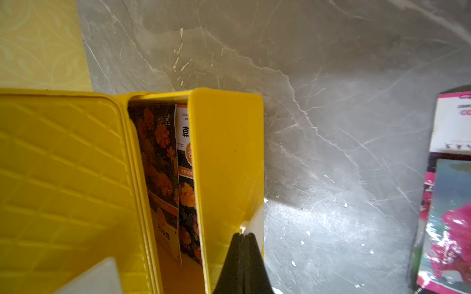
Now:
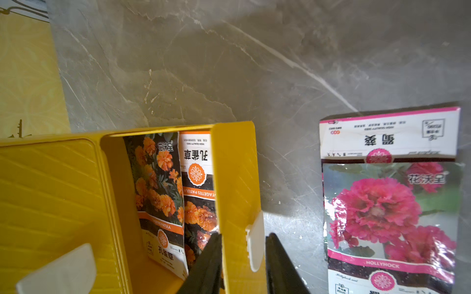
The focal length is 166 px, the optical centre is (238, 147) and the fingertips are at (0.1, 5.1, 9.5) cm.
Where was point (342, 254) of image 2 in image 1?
[446, 288]
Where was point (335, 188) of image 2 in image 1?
[455, 197]
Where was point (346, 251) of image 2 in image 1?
[455, 286]
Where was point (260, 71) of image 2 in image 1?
[343, 19]
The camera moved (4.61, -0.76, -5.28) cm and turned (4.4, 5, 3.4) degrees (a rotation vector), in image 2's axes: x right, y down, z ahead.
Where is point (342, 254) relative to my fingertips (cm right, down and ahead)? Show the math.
Match in image 1: (446, 288)
Lens distortion: small
With the camera's turn undone = (446, 288) rotated by (-4.4, -5, -3.4) degrees = (431, 283)
Disparity in x = 431 - 342 = 89 px
Pixels from centre = 431 - 238 = 193 px
Depth = (focal length * move right - pixels from centre * move ahead) / disparity = (166 * 4.61 - 193 * (-5.28)) / 89 = (765.26 - (-1019.04)) / 89 = 1784.3 / 89 = 20.0 cm
Right of the camera: about 12.5 cm
Down from the camera: about 12.1 cm
From the fingertips = (right, down, depth) - fingertips = (12.5, 12.1, 20.0) - (0.1, 5.1, 9.5) = (12.4, 7.0, 10.5) cm
Is that point where the fingertips would close? no
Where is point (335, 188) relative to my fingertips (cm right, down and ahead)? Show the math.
Match in image 1: (455, 197)
Lens distortion: small
With the camera's turn undone = (455, 197) rotated by (-4.4, -5, -3.4) degrees = (426, 194)
Disparity in x = 426 - 335 = 91 px
Pixels from centre = 426 - 238 = 188 px
Depth = (focal length * move right - pixels from centre * move ahead) / disparity = (166 * 4.61 - 188 * (-5.28)) / 91 = (765.26 - (-992.64)) / 91 = 1757.9 / 91 = 19.3 cm
Right of the camera: about 11.2 cm
Down from the camera: about 4.4 cm
From the fingertips = (right, down, depth) - fingertips = (11.2, 4.4, 19.3) - (0.1, 5.1, 9.5) = (11.1, -0.7, 9.8) cm
Is that point where the fingertips would close? no
